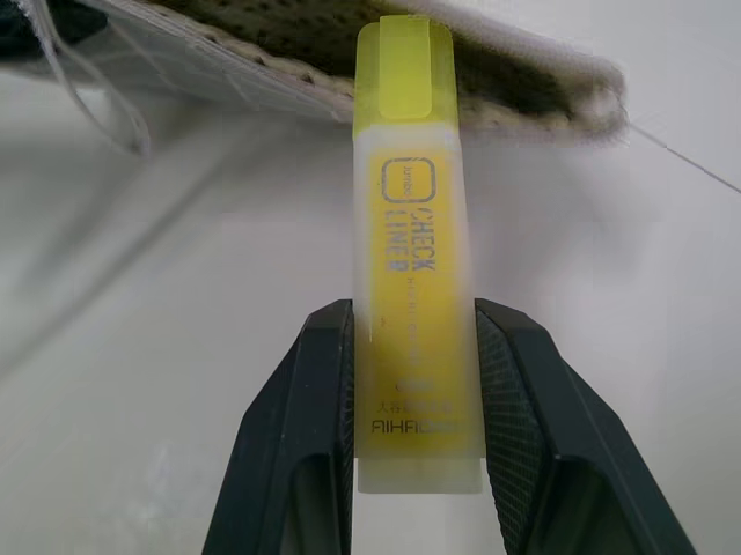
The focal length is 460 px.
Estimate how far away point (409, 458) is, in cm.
8.1
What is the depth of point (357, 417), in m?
0.08
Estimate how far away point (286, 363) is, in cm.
7.0
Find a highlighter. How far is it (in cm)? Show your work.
Location: (410, 249)
Edge pixels: (356, 255), (467, 254)
Span in pixels = sqrt((467 - 356)**2 + (255 - 254)**2) = 111 px
True span ~ 2.2 cm
Distance = focal length * true span / span in pixels = 460 * 2.2 / 111 = 9.1 cm
